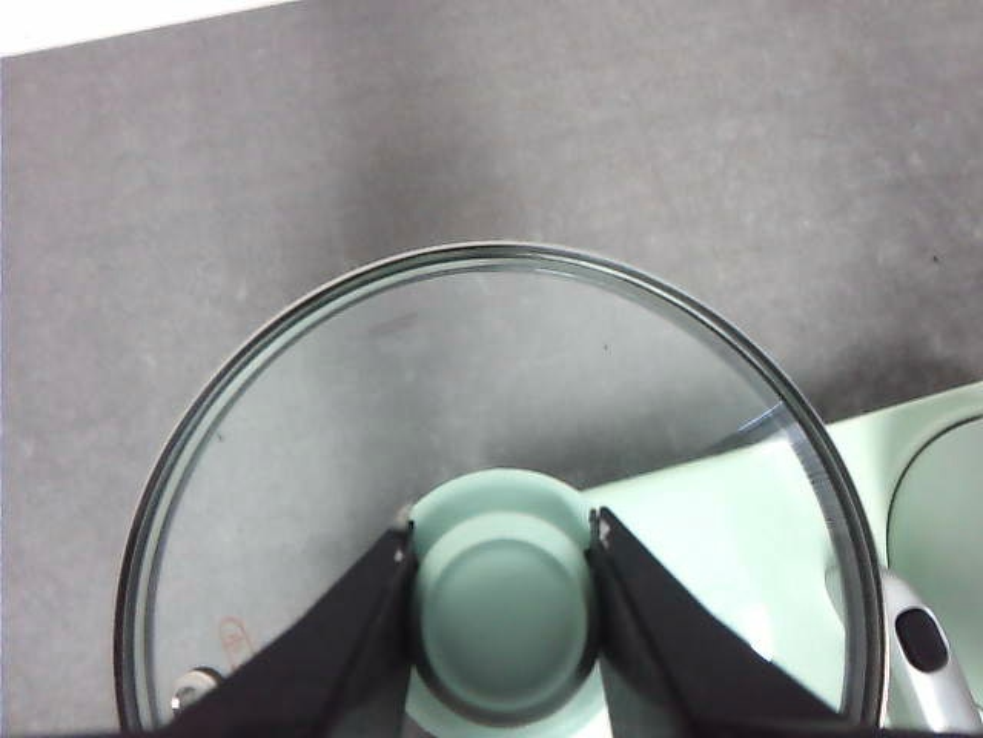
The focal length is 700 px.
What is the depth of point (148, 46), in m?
0.462
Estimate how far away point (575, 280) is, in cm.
16.7
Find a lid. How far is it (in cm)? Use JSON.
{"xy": [461, 400], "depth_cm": 39.9}
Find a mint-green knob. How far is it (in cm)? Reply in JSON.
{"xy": [501, 608], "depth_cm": 10.0}
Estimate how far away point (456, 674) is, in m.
0.098
